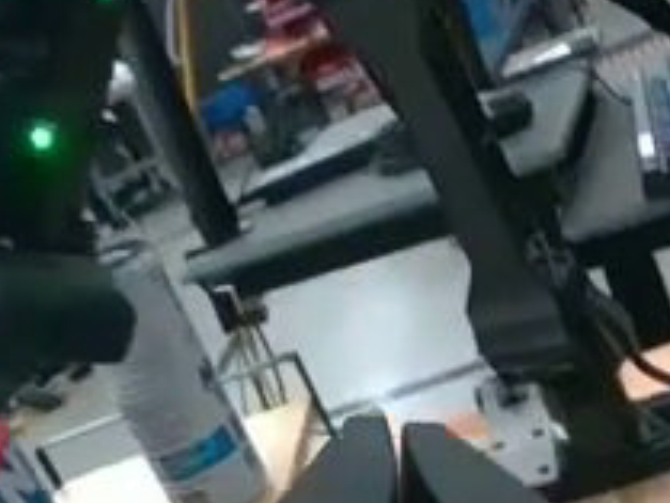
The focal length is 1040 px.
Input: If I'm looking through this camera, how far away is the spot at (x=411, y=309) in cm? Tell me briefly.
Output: 365.3cm.
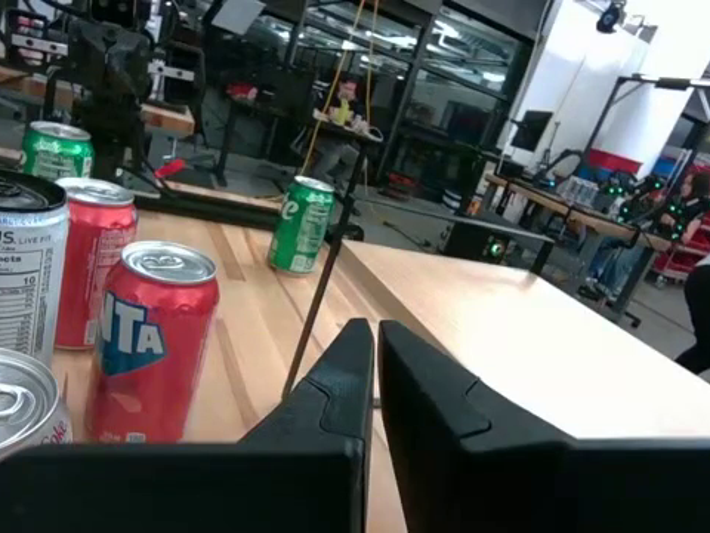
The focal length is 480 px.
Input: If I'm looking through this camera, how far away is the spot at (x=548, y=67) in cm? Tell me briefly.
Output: 458.5cm.
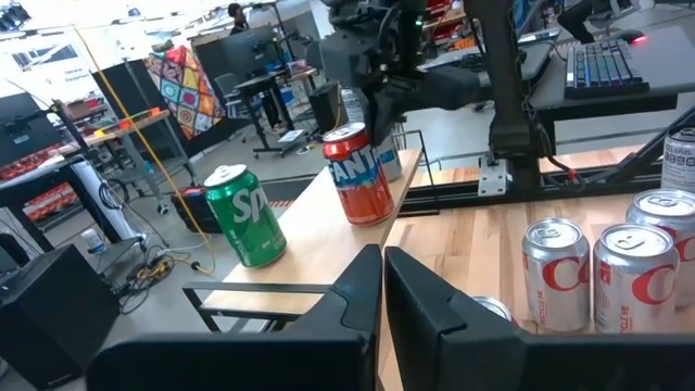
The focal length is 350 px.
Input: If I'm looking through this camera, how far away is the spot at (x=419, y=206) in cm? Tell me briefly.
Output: 73.4cm.
